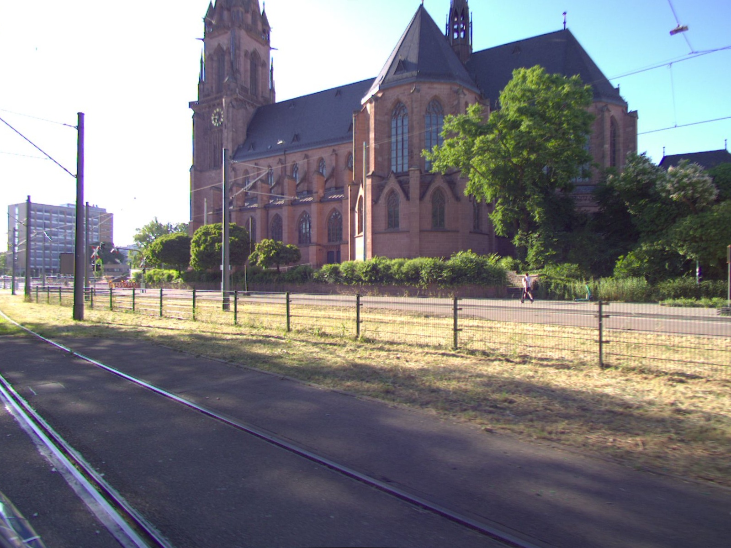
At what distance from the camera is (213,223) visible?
176 ft

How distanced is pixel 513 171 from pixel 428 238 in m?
11.1

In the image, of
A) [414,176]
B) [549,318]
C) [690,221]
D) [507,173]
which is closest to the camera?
[549,318]

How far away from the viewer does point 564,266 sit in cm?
3261

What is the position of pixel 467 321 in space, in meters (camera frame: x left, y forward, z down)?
(-2.36, 10.64, 1.08)

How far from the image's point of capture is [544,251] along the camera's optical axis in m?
33.8

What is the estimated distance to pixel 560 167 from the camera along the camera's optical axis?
3199 centimetres

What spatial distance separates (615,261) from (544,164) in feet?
28.6

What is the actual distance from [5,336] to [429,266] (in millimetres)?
29197

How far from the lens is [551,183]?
38344mm

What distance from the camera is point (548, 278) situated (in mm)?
30873

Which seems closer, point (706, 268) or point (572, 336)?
point (572, 336)

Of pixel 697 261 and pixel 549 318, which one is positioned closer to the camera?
pixel 549 318

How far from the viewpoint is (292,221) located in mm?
64600

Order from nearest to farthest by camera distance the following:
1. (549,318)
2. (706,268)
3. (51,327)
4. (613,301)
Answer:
(51,327), (549,318), (613,301), (706,268)

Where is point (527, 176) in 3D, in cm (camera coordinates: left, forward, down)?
(-1150, 3260, -674)

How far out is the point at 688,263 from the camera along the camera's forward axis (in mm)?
28341

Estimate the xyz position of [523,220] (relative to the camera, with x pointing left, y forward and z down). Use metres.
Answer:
(-12.76, 37.04, -4.16)

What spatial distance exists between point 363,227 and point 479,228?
505 inches

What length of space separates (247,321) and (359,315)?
351cm

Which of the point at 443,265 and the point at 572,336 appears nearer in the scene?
the point at 572,336

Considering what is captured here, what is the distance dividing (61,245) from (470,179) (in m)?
61.6

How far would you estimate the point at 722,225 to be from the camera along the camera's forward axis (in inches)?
1009
